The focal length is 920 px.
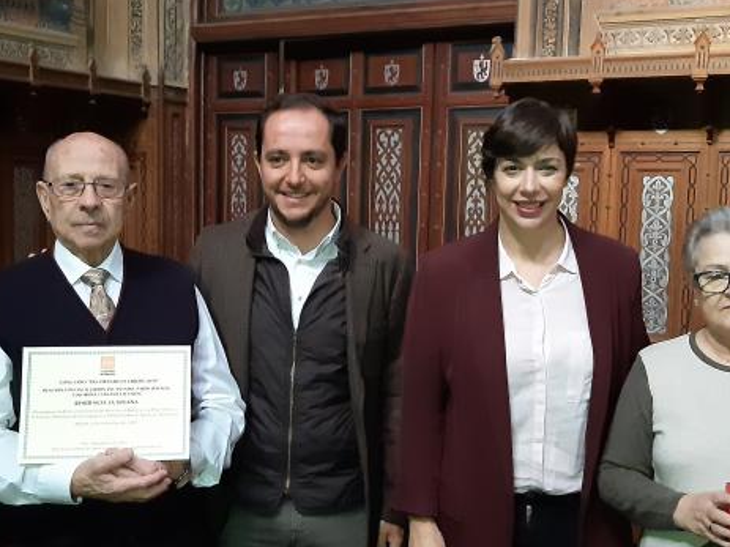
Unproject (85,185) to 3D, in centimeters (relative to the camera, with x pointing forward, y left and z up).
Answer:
(183, 56, 18)

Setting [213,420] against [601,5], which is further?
[601,5]

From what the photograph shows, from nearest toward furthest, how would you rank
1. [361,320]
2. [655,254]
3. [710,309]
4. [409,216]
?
[710,309] < [361,320] < [655,254] < [409,216]

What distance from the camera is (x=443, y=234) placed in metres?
5.43

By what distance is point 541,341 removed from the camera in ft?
6.21

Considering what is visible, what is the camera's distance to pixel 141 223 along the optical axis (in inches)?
236

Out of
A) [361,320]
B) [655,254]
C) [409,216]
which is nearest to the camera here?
[361,320]

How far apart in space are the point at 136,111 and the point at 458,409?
4.48 m

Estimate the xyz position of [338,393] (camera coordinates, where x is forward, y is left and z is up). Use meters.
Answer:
(2.15, 0.06, -0.28)

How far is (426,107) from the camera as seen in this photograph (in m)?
5.44

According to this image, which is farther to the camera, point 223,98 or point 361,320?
point 223,98

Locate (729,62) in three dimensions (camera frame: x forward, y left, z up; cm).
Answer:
(419, -162, 94)

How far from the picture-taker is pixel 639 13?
462cm

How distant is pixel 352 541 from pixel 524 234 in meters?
0.83

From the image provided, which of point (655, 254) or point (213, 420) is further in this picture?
point (655, 254)

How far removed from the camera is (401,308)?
2.28m

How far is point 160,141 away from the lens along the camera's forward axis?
5.86 meters

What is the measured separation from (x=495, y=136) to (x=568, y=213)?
117 inches

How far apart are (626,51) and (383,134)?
5.10ft

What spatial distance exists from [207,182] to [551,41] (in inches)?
94.2

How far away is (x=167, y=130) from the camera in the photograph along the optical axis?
591cm

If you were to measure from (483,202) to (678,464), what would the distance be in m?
3.74

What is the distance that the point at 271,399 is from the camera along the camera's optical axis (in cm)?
212
